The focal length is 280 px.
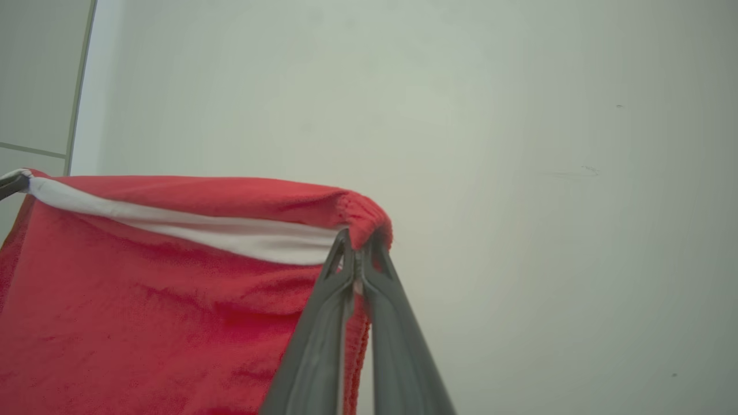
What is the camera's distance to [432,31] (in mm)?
523

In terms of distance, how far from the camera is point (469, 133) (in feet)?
1.67

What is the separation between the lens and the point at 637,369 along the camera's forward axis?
0.42 m

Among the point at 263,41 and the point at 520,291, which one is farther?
the point at 263,41

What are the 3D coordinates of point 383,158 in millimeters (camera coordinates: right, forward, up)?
(25, 550, 138)

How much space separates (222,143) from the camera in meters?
0.64

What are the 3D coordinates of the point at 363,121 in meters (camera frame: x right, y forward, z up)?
(-0.014, 0.557, 0.215)

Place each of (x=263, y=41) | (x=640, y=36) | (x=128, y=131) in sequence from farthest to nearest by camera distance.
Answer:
(x=128, y=131) → (x=263, y=41) → (x=640, y=36)

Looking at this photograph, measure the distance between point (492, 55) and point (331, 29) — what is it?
1.061 feet

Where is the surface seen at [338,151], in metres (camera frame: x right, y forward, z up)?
(-0.065, 0.571, 0.158)

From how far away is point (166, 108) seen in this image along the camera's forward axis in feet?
2.21

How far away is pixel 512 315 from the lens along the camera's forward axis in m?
0.49

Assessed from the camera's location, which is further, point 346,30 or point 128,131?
point 128,131

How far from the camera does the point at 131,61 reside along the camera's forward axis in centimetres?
69.4

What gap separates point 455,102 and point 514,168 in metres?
0.16

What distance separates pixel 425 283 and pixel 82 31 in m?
1.07

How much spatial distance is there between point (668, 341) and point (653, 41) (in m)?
0.49

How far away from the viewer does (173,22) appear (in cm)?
66.7

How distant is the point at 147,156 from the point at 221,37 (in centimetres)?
34.0

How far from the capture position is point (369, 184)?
1.816 feet

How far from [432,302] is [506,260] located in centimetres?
15.5

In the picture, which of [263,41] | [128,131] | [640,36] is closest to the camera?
[640,36]

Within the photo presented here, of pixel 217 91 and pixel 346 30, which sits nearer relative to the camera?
pixel 346 30
